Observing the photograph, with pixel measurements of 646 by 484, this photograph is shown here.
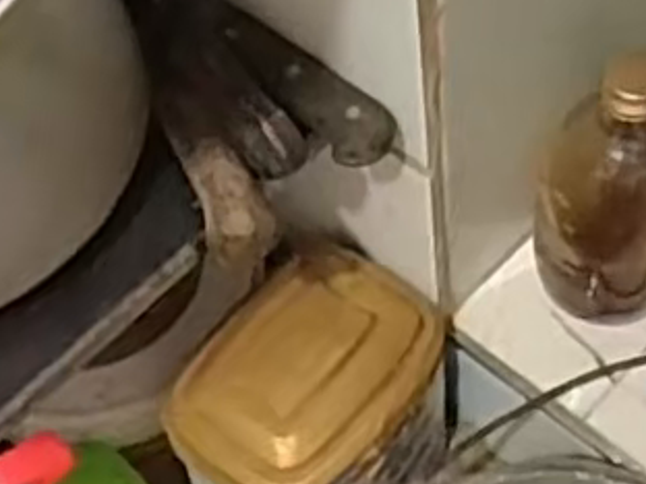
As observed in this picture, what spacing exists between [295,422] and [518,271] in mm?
166

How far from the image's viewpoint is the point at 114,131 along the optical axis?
532 mm

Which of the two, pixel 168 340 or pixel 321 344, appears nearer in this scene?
pixel 321 344

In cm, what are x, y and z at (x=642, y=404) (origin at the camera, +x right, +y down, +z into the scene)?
(17.7, 9.0, 67.8)

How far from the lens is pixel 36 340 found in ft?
1.856

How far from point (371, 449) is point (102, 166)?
21.7 centimetres

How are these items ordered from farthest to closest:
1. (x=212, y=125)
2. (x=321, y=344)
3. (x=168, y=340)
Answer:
(x=168, y=340) → (x=321, y=344) → (x=212, y=125)

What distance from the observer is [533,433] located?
2.563ft

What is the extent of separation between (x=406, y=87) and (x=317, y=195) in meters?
0.185

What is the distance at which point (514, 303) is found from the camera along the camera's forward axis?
28.00 inches

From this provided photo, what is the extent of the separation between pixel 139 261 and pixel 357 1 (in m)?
0.161

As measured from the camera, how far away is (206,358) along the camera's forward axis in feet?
2.190

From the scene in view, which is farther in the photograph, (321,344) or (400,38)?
(321,344)

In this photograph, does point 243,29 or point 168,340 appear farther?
point 168,340

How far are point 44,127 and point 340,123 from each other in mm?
145

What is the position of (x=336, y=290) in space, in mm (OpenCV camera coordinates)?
(8, 26, 677)

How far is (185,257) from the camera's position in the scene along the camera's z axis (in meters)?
0.574

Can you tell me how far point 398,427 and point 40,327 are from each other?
0.658 feet

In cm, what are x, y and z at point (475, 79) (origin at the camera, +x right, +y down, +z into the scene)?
(9.3, -9.9, 75.1)

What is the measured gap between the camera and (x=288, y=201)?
0.720 metres

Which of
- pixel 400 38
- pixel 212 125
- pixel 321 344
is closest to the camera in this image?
pixel 400 38

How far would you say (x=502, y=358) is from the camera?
70.1cm

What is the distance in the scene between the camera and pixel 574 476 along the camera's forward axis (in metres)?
0.619
